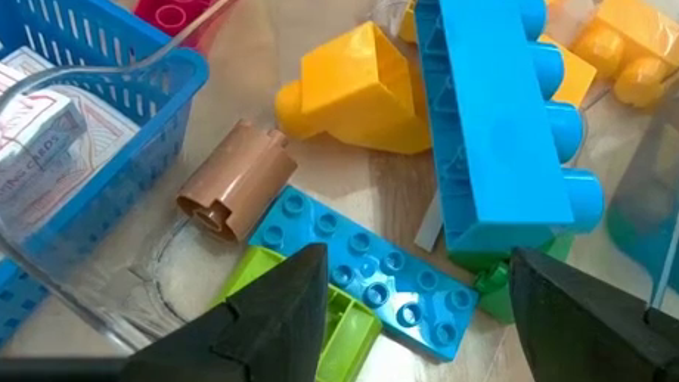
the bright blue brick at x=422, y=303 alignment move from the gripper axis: 0.9 centimeters to the right / 6.2 centimeters down
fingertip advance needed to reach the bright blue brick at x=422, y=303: 7.5 centimeters
